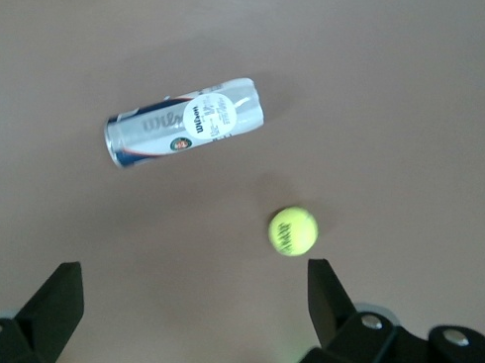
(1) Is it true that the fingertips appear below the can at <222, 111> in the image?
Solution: yes
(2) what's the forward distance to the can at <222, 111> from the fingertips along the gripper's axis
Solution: ~348 millimetres
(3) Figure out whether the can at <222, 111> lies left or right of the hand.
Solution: right
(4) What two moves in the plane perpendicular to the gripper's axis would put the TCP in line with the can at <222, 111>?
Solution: right: 16 millimetres; up: 41 millimetres
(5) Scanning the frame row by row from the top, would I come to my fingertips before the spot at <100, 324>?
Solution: yes
